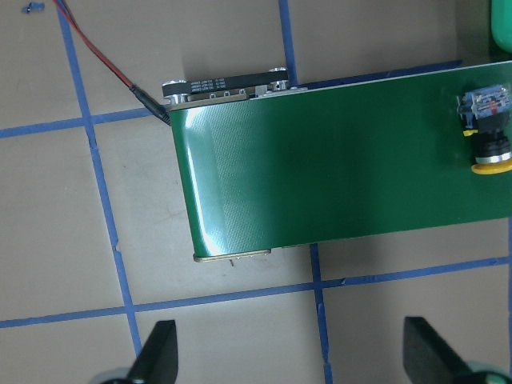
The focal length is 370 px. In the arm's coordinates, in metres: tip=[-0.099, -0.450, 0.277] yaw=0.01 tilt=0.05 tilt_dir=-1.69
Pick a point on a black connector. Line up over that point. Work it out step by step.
Black connector: pixel (150, 103)
Spot straight below the gripper: (273, 215)
Error right in the image ≈ -0.135 m
Error up in the image ≈ 0.117 m
Image right, in the arm's axes = (cos(yaw), sin(yaw)) = (cos(0.01), sin(0.01)) = (1.000, 0.010)
Image up, in the arm's axes = (-sin(yaw), cos(yaw)) = (-0.010, 1.000)
Move = error right * image right + error up * image up = -0.135 * (1.000, 0.010) + 0.117 * (-0.010, 1.000) = (-0.136, 0.116) m
New position = tip + move = (-0.099, -0.450) + (-0.136, 0.116) = (-0.235, -0.334) m
Length of the move = sqrt((-0.136)^2 + 0.116^2) = 0.179 m
Lined up to begin with (within 0.02 m)? 0.179 >= 0.02, so no
